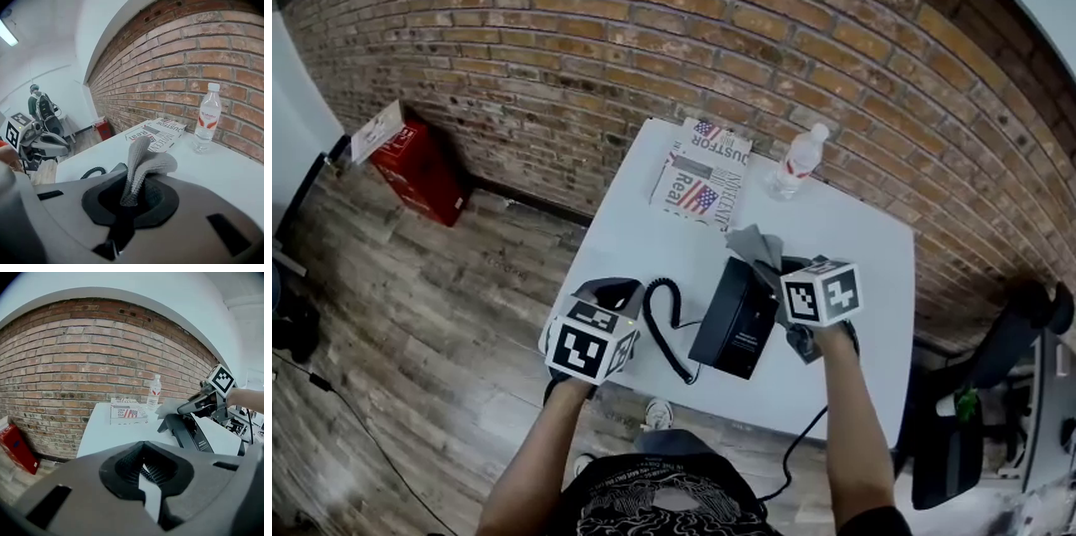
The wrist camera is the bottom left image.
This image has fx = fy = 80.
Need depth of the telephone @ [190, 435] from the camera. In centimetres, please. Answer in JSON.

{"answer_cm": 18.4}

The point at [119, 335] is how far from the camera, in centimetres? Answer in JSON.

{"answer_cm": 39.1}

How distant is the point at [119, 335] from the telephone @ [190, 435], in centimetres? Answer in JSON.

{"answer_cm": 61.6}

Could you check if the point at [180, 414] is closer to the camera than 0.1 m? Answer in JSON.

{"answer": false}

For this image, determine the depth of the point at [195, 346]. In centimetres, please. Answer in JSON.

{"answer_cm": 50.8}

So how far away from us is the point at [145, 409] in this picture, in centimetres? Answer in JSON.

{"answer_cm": 49.3}

